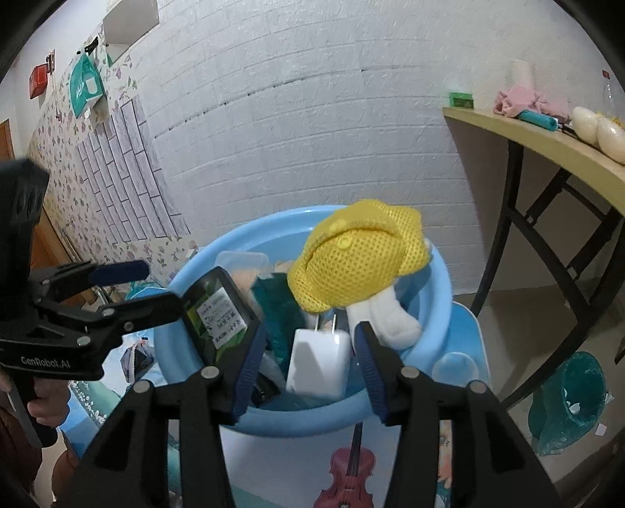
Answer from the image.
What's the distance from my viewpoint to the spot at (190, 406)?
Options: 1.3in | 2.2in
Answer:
2.2in
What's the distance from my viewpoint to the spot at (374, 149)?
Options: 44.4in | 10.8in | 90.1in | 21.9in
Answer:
21.9in
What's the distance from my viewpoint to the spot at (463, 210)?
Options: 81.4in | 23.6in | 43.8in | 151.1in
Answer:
23.6in
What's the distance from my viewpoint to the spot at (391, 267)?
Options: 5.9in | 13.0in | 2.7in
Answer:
5.9in
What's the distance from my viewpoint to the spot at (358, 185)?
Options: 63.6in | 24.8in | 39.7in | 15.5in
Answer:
24.8in
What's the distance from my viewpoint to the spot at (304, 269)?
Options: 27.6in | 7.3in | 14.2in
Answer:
7.3in
